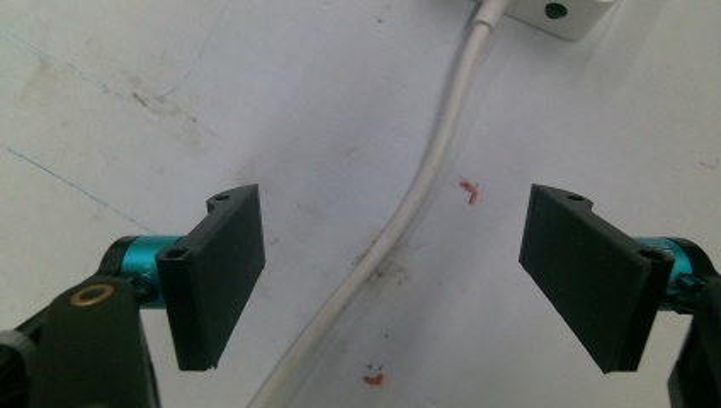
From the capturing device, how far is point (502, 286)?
16.6 centimetres

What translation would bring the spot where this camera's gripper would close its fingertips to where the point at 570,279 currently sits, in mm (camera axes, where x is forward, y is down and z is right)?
(-25, 11, 41)

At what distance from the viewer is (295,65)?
0.599 feet

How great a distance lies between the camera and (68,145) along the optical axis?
0.195 metres

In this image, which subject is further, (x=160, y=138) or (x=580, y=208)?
(x=160, y=138)

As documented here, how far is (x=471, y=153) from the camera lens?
17.0cm

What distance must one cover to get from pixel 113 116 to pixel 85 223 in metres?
0.058

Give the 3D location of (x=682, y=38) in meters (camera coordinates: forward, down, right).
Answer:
(0.163, -0.074, 0.143)

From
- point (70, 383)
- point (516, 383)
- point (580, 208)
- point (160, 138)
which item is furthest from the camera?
point (160, 138)

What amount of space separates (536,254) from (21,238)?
9.75 inches

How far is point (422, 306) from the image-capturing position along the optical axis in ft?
0.555

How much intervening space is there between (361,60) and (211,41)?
0.258ft

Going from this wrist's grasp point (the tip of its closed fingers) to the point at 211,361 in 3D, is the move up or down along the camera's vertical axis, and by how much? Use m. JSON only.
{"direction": "down", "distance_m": 0.025}

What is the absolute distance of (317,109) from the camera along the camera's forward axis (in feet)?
0.590

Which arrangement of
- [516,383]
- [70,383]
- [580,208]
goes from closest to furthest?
[70,383] → [580,208] → [516,383]

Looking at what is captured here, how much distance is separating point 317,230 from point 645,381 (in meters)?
0.158

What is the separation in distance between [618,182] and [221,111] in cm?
18.9

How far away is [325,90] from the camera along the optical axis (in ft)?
0.591

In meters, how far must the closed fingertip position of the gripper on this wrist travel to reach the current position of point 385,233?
0.058

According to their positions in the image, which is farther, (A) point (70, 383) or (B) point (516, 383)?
(B) point (516, 383)

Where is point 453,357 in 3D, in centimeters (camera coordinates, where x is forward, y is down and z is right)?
(16.6, 6.9, 4.2)

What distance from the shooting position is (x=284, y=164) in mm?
180

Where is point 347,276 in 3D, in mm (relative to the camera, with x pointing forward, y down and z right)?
(174, 34, -6)

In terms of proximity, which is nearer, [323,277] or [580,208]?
[580,208]

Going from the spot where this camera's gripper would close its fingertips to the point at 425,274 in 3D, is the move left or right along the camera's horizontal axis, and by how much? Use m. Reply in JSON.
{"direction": "right", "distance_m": 0.020}

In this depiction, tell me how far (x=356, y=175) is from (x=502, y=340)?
0.100 metres

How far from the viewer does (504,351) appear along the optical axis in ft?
0.538
